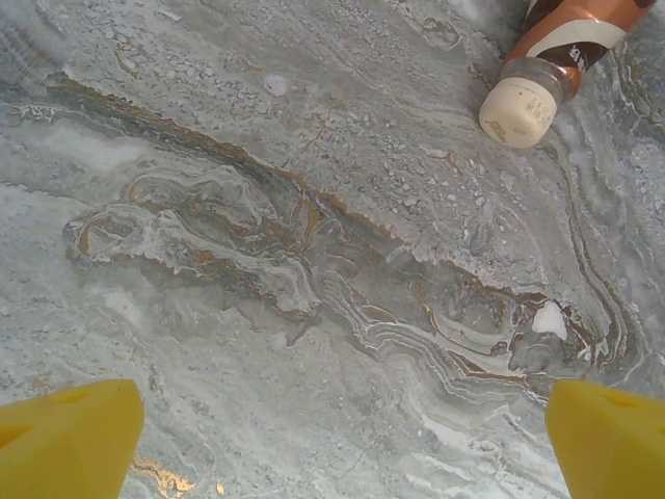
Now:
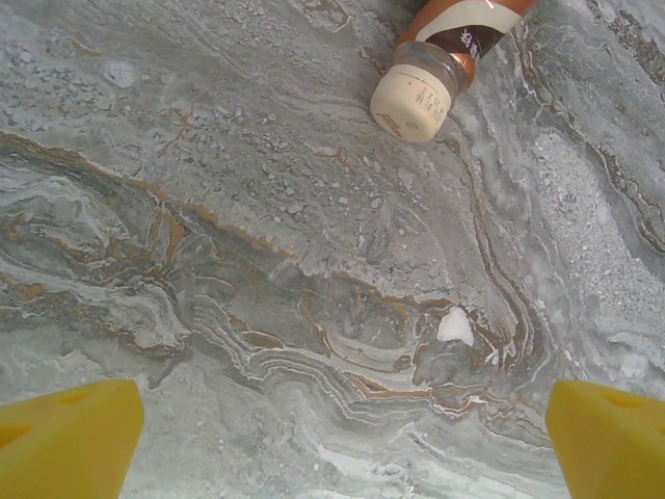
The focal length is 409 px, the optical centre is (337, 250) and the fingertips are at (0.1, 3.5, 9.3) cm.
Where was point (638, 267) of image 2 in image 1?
out of view
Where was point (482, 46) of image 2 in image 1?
[588, 60]
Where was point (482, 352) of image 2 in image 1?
[575, 347]
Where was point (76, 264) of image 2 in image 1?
[236, 237]
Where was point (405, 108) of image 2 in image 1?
[514, 115]
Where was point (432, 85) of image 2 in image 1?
[541, 95]
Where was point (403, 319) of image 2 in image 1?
[501, 308]
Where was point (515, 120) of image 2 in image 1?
[612, 130]
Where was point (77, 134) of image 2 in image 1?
[242, 132]
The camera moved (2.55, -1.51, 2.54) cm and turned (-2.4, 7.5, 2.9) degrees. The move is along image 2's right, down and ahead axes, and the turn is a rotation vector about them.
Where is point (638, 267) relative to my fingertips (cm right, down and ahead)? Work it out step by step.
Same point in image 1: out of view, so can't triangulate
Depth: about 25.1 cm
Right of the camera: about 18.7 cm
Down from the camera: about 1.1 cm
From the fingertips = (right, down, depth) - fingertips = (18.7, 1.1, 25.1) - (0.1, 3.5, 9.3) = (18.6, -2.4, 15.8) cm
Between the fingers? no
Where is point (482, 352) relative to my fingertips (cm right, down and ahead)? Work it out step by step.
Same point in image 1: (575, 347)
Lens distortion: small
Corrected for the turn = (575, 347) rotated by (2.4, -7.5, -2.9) degrees = (510, 314)
Shift in y = 314 - 352 = -38 px
Pixels from centre = 314 - 250 = 64 px
Depth = (focal length * move down - pixels from centre * move ahead) / shift = (409 * (-1.51) - 64 * 2.54) / (-38) = (-617.59 - 162.56) / (-38) = -780.15 / (-38) = 20.5 cm
Right of the camera = (x - centre x) * depth / focal length = (482 - 337) * 20.5 / 409 = 7.3 cm
Down from the camera = (y - centre y) * depth / focal length = (352 - 250) * 20.5 / 409 = 5.1 cm
From the fingertips = (right, down, depth) - fingertips = (7.3, 5.1, 20.5) - (0.1, 3.5, 9.3) = (7.2, 1.6, 11.2) cm
Between the fingers? no
